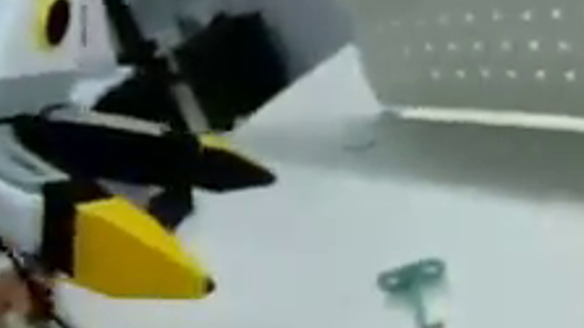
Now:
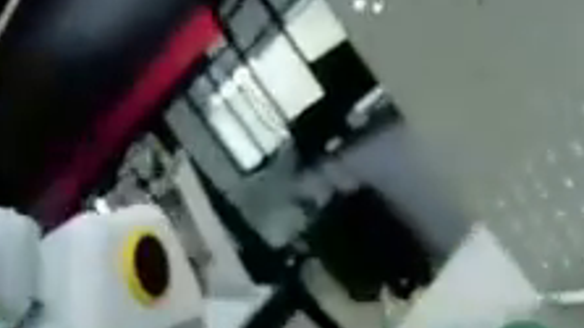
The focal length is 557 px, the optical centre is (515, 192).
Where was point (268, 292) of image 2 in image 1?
[129, 72]
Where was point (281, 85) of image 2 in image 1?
out of view
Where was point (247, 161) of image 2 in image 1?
out of view
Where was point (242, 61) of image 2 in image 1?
out of view
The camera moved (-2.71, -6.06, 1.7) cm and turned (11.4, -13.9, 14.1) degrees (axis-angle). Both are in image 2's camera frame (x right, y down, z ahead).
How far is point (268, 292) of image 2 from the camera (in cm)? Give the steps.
Same point in image 1: (129, 72)
Lens distortion: too large to triangulate
Depth by eye ≈ 78.2 cm
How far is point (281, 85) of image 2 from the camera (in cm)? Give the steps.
Same point in image 1: out of view, so can't triangulate
Depth by eye ≈ 492.2 cm
